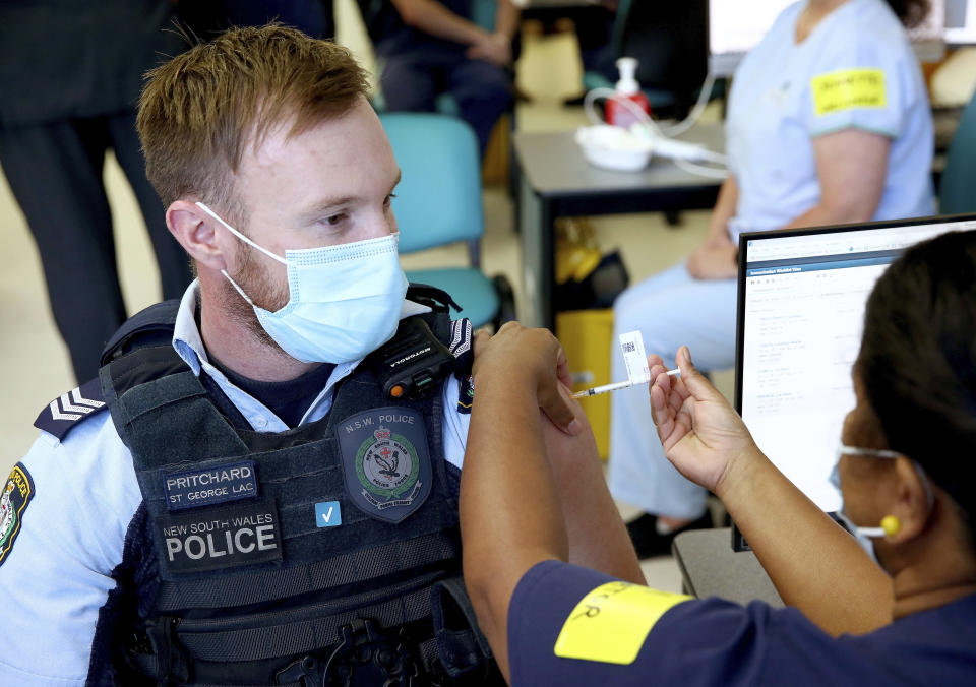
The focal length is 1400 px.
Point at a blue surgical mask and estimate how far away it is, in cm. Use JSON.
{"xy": [332, 298], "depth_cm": 109.5}
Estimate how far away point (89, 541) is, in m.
1.039
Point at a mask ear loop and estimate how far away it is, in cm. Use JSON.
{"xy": [245, 241], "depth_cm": 109.6}
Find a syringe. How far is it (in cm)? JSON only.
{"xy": [614, 386], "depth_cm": 109.1}
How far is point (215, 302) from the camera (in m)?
1.149
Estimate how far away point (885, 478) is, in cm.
85.5
